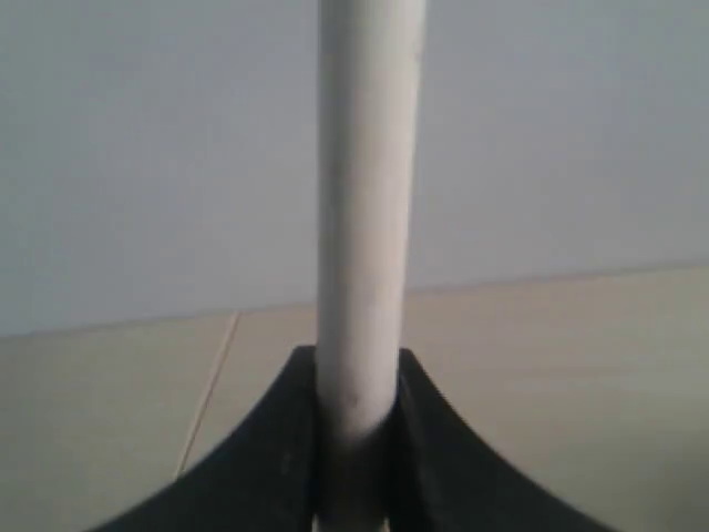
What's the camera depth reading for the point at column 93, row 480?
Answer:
around 48 cm
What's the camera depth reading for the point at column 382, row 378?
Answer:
around 8 cm
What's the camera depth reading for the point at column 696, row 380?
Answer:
around 39 cm
